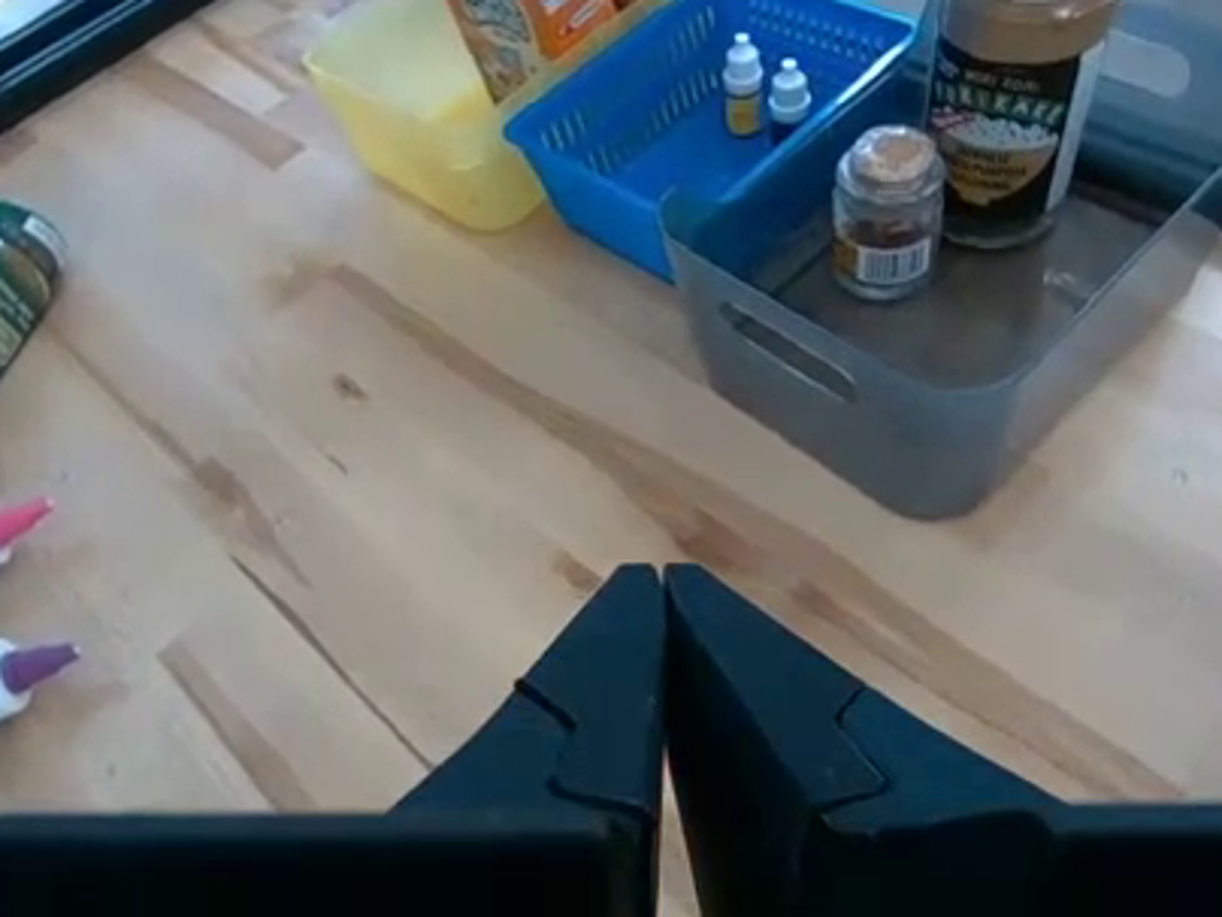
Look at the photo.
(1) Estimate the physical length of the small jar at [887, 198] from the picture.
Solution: 6.6 centimeters
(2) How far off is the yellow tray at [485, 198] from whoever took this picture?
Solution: 44.9 centimeters
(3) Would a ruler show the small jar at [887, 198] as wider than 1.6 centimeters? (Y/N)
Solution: Y
